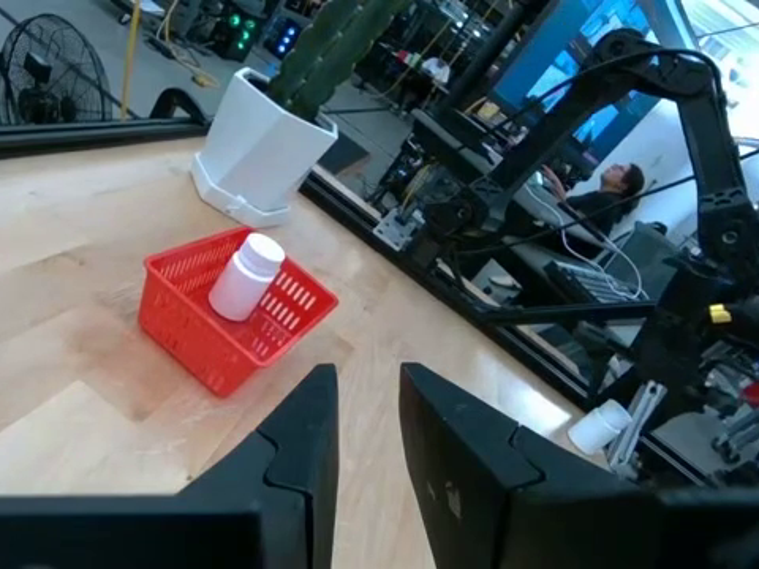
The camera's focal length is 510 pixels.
Along where the gripper points, the separation between its tips and the white cylinder @ (247, 275) is 299 mm.
To reach the white cylinder @ (247, 275), the hand has to go left.
The forward offset of the red basket @ (220, 346) from the gripper's fingertips along the tool axis is 221 mm.
